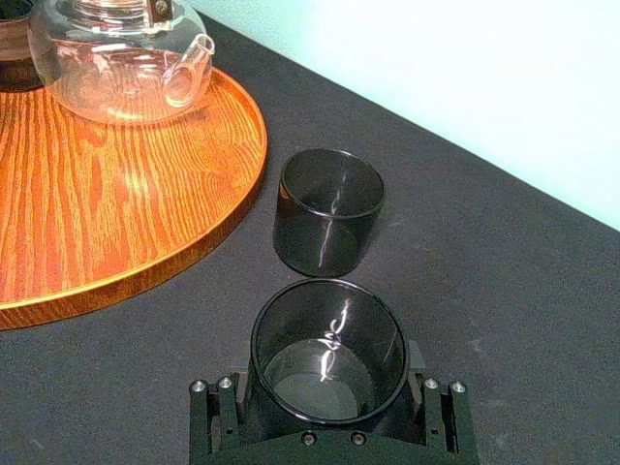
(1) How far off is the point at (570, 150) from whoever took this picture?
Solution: Approximately 33.9 centimeters
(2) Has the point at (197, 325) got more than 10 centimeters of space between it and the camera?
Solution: Yep
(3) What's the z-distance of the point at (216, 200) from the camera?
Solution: Approximately 28.6 centimeters
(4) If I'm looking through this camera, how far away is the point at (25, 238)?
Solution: Approximately 23.8 centimeters
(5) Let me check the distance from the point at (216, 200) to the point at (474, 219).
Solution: Approximately 20.9 centimeters
